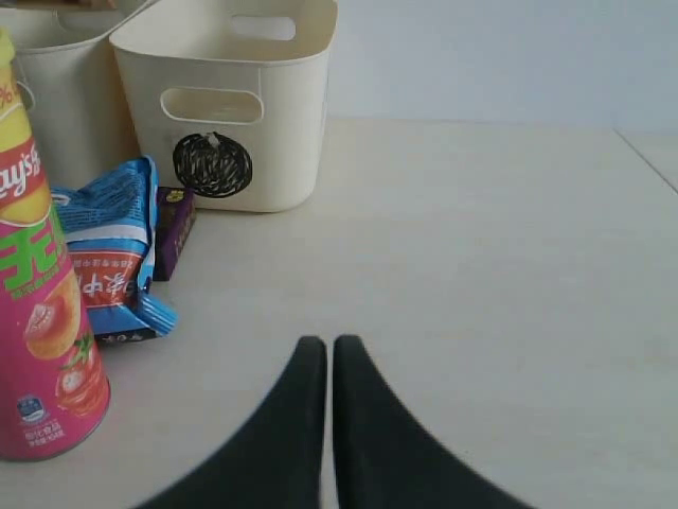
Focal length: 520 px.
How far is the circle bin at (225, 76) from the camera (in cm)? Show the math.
Real size ≈ 15.6 cm
Opposite edges: (130, 106), (324, 106)
Size in pixels = 324 - 130 = 194 px
Depth = focal length × real size / size in pixels = 520 × 15.6 / 194 = 41.8 cm
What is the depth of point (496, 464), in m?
0.28
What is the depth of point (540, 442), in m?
0.30
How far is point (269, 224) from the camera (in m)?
0.46
